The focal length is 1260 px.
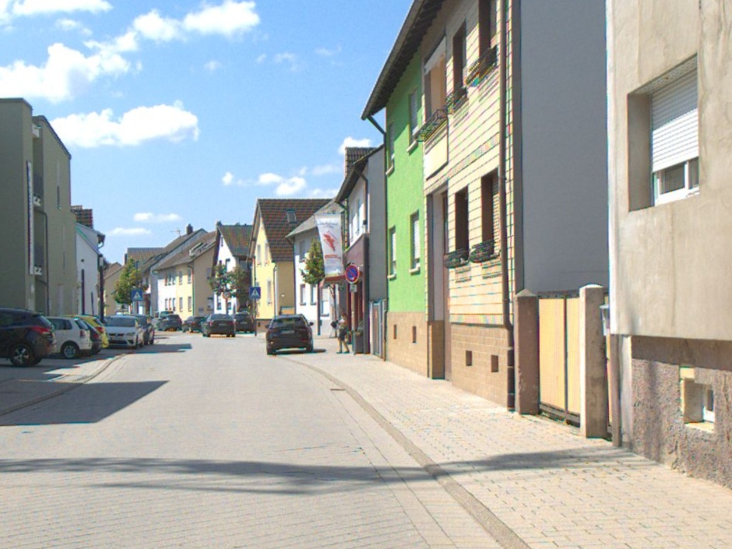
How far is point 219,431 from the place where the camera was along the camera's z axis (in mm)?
15993

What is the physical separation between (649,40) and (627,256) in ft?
6.71

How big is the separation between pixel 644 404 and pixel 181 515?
5385mm

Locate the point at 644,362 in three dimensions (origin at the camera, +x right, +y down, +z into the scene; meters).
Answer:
(2.73, 0.83, 12.60)

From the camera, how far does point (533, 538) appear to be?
8265 mm

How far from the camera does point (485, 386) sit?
71.1ft

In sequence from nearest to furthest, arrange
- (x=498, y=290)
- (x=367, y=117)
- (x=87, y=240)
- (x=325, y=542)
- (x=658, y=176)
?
(x=325, y=542), (x=658, y=176), (x=498, y=290), (x=367, y=117), (x=87, y=240)

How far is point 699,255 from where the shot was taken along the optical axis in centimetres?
1053

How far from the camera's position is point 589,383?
14.8 metres

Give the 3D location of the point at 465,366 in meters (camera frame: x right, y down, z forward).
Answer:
(1.84, 1.64, 23.68)

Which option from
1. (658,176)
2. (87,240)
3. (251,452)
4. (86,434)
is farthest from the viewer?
(87,240)

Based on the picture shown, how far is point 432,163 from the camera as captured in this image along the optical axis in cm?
2718

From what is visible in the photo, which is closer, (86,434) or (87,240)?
(86,434)

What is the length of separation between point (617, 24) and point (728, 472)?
4616 mm

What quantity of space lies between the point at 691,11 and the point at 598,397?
5319mm

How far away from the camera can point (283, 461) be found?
12.8 metres

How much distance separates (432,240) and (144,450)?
50.8 ft

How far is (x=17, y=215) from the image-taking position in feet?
173

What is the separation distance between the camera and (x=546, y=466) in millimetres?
11917

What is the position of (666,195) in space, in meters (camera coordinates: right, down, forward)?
(2.82, -0.70, 12.17)

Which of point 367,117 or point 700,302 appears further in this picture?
point 367,117

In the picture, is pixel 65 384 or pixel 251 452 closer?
pixel 251 452

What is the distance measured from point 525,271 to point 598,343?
3770mm
